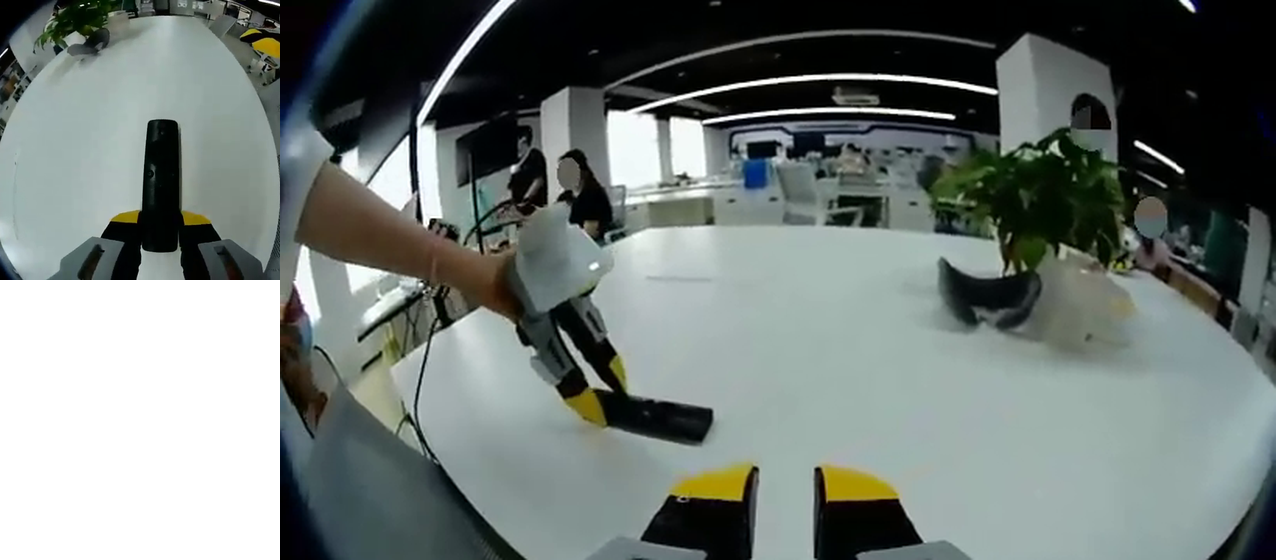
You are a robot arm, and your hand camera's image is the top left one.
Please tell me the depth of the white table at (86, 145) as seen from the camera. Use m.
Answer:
About 0.182 m
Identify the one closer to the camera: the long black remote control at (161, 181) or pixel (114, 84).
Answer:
The long black remote control at (161, 181)
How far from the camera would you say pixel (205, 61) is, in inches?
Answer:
About 9.0 in
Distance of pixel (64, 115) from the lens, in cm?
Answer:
About 22.8 cm
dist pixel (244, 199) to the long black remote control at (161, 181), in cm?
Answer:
About 11.7 cm
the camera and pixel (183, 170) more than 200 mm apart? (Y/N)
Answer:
N
